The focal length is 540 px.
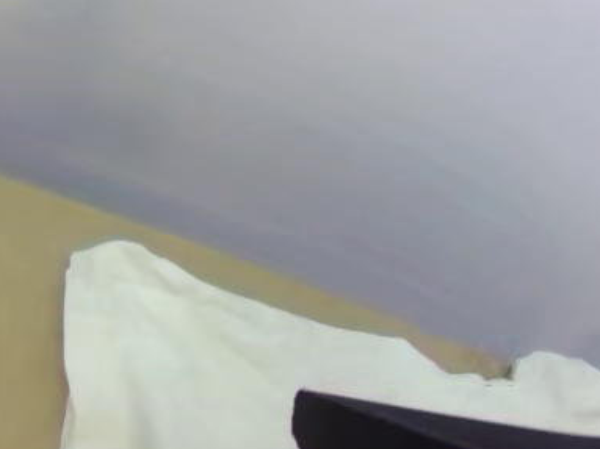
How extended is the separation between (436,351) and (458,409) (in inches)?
2.40

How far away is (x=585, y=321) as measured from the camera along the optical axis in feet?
2.201

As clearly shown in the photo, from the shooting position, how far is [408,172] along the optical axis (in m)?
0.523

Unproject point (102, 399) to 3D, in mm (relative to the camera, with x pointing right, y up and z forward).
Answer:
(-111, -102, 286)

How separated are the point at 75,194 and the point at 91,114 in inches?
3.90

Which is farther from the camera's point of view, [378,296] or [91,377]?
[378,296]

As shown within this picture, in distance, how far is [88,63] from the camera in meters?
0.432

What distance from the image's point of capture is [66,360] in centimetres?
28.3

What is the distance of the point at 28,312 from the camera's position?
0.982ft

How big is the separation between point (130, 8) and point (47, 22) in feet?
0.247

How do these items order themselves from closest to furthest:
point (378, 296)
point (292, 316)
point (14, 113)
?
point (292, 316), point (14, 113), point (378, 296)

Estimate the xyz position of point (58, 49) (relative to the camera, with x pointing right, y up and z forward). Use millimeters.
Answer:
(-201, 159, 421)

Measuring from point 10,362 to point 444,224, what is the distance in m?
0.442

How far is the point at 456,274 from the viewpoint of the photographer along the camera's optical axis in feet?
2.000

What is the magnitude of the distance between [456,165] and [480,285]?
0.175 metres

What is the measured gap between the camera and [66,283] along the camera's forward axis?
31.4 centimetres

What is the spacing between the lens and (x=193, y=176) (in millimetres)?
516

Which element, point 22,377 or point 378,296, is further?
point 378,296

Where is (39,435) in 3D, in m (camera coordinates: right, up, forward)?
(-0.136, -0.116, 0.252)

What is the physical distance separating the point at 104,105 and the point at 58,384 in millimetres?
277

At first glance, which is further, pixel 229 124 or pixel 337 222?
pixel 337 222

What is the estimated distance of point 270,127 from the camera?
0.487 m

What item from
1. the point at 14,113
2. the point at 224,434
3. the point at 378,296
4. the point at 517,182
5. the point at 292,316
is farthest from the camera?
the point at 378,296
